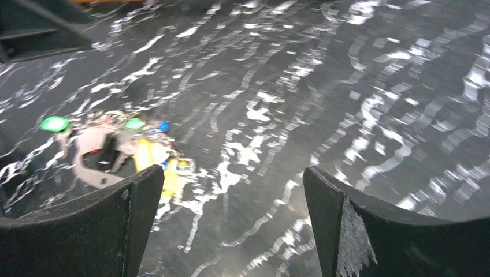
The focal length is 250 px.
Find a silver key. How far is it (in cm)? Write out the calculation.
Pixel: (130, 147)
Edges: (113, 165), (138, 140)
Size in the image = sqrt((138 - 113)^2 + (165 - 140)^2) = 35 px
Physical size ≈ 4.6 cm
Depth = focal length * physical size / size in the image = 250 * 4.6 / 35 = 32.9 cm
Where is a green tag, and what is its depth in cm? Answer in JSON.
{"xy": [55, 123], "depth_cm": 36.6}
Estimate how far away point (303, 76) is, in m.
0.315
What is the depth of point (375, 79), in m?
0.293
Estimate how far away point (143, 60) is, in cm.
38.6
